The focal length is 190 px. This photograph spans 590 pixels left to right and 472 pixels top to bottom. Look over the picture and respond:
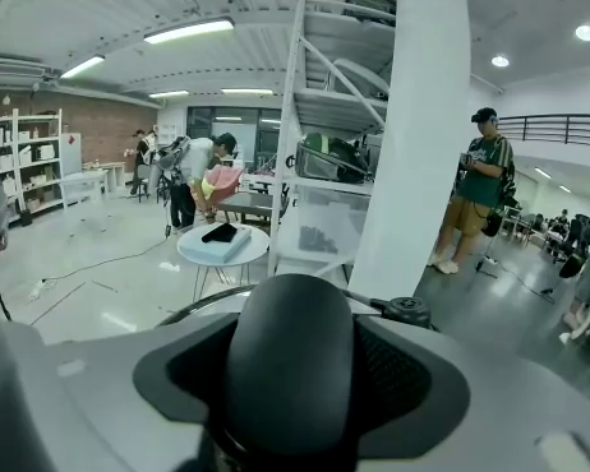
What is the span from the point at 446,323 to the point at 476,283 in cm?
94.0

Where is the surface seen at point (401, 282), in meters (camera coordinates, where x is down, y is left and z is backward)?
(0.211, -0.470, -0.782)

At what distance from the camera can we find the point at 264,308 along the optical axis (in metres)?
0.10

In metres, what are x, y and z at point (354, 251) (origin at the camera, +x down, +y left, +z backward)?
(0.095, -0.344, -1.092)

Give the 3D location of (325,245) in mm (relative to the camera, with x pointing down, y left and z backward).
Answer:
(56, -175, -1116)

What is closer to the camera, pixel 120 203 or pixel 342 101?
pixel 342 101

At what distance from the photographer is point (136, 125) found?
4.46 m

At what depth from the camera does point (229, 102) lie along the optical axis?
15.697 ft

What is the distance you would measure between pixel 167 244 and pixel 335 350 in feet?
8.68

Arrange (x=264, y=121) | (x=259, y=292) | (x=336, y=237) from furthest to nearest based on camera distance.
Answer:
(x=264, y=121) > (x=336, y=237) > (x=259, y=292)

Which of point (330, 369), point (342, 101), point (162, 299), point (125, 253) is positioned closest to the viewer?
point (330, 369)

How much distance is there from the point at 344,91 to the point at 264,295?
1052mm

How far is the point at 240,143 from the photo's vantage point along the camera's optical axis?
5.42 m

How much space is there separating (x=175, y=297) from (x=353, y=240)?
144.7 cm

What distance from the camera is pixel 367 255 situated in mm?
823

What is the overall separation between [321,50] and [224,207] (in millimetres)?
1468

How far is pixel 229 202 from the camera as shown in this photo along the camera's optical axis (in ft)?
5.86

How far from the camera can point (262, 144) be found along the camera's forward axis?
5.40 metres

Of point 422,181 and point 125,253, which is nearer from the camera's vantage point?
point 422,181

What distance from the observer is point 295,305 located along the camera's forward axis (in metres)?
0.10

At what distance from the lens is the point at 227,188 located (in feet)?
9.20

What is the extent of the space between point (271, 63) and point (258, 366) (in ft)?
14.54

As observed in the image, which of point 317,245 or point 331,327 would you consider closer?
point 331,327
